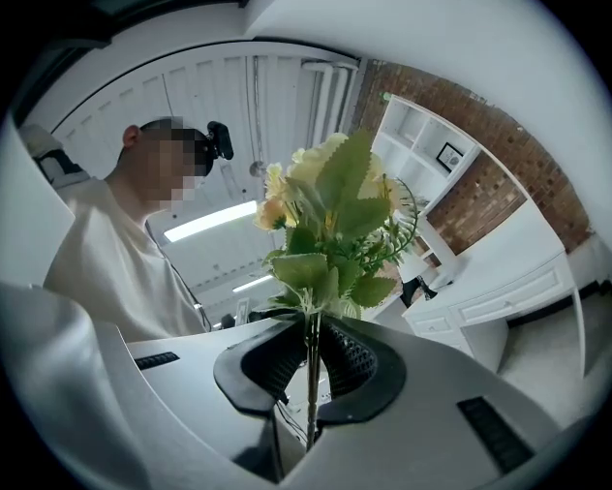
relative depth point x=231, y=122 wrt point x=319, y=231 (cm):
106.8
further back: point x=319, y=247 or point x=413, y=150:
point x=413, y=150
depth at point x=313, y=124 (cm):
152.8
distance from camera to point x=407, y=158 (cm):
78.8
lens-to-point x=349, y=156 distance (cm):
9.7
